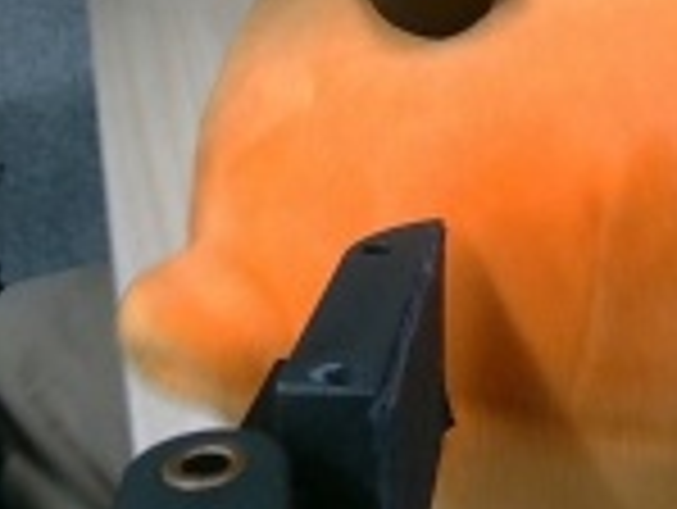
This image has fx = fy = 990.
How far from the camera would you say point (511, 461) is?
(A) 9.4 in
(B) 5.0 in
(B) 5.0 in
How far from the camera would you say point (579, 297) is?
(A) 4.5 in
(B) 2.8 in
(A) 4.5 in
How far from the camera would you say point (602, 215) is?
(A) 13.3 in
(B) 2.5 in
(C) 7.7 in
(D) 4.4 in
(D) 4.4 in
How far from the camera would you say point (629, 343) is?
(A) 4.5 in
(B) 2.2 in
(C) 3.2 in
(A) 4.5 in
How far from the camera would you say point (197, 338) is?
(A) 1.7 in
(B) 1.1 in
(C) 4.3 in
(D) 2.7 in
(C) 4.3 in
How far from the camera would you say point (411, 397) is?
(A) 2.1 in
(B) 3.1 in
(B) 3.1 in
